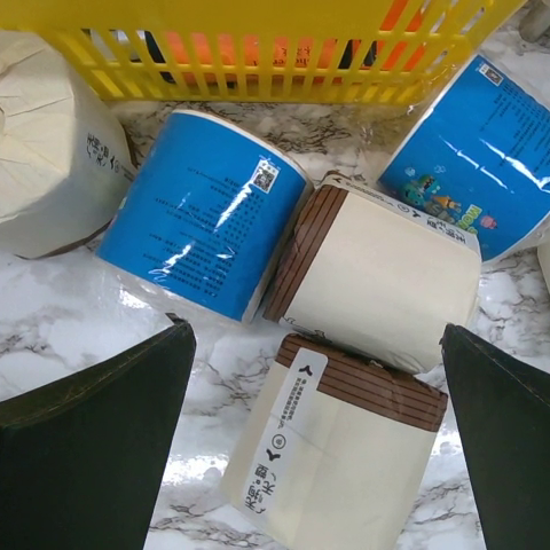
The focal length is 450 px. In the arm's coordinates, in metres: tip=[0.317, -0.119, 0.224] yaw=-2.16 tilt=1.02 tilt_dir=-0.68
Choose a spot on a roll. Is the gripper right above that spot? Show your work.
Roll: pixel (374, 277)
Where the gripper would land: (296, 339)
Offset right in the picture ≈ 0.041 m
Offset up in the picture ≈ 0.034 m
Picture right, in the arm's axes = (cos(yaw), sin(yaw)) = (cos(-2.16), sin(-2.16)) = (-0.556, -0.831)
Picture up, in the arm's axes = (-sin(yaw), cos(yaw)) = (0.831, -0.556)
Move = offset right · picture right + offset up · picture up = 0.041 · (-0.556, -0.831) + 0.034 · (0.831, -0.556) = (0.005, -0.053) m
New position = tip + move = (0.317, -0.119) + (0.005, -0.053) = (0.322, -0.172) m
Distance to move = √(0.005² + (-0.053)²) = 0.053 m
Lined up (within 0.02 m)? 0.053 ≥ 0.02, so no
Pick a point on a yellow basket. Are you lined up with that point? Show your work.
Yellow basket: pixel (359, 50)
Where the gripper would land: (296, 339)
Offset right in the picture ≈ 0.038 m
Offset up in the picture ≈ 0.178 m
Picture right, in the arm's axes = (cos(yaw), sin(yaw)) = (cos(-2.16), sin(-2.16)) = (-0.556, -0.831)
Picture up, in the arm's axes = (-sin(yaw), cos(yaw)) = (0.831, -0.556)
Move = offset right · picture right + offset up · picture up = 0.038 · (-0.556, -0.831) + 0.178 · (0.831, -0.556) = (0.127, -0.131) m
New position = tip + move = (0.317, -0.119) + (0.127, -0.131) = (0.444, -0.250) m
Distance to move = √(0.127² + (-0.131)²) = 0.182 m
Lined up (within 0.02 m)? 0.182 ≥ 0.02, so no
